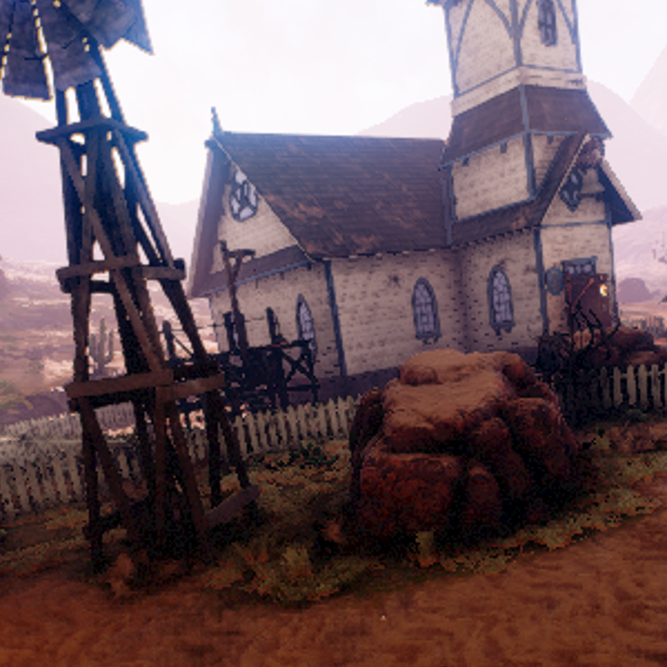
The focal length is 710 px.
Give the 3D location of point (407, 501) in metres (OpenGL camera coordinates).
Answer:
(0.85, -1.91, -7.79)

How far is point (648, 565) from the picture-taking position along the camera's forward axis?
6314 millimetres

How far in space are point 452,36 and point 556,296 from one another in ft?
33.4

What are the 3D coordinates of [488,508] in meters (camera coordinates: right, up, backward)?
(1.75, -1.96, -7.67)

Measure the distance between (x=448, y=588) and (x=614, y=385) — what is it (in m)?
9.22

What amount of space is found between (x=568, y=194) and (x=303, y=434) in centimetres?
1686

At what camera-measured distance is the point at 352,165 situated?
30116 millimetres

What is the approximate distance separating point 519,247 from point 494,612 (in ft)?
69.3

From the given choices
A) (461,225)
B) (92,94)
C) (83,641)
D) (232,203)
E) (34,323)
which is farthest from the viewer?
(34,323)

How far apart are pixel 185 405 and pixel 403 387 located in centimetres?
1271

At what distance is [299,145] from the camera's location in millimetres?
30087

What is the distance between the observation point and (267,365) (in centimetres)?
2117

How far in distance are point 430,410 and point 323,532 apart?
196cm

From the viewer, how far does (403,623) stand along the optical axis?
591 centimetres

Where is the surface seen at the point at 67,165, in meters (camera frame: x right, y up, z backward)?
(-3.09, 1.87, -9.21)

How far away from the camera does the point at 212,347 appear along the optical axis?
42.7m

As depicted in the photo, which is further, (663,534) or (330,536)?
(330,536)

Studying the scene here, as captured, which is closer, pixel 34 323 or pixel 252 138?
pixel 252 138

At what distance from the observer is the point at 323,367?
26093 millimetres

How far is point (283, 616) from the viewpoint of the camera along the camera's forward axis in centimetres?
653

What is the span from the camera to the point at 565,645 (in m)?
5.03

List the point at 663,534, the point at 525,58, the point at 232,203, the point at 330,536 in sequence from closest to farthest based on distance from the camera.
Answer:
the point at 663,534 → the point at 330,536 → the point at 525,58 → the point at 232,203

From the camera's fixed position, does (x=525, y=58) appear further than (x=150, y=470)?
Yes
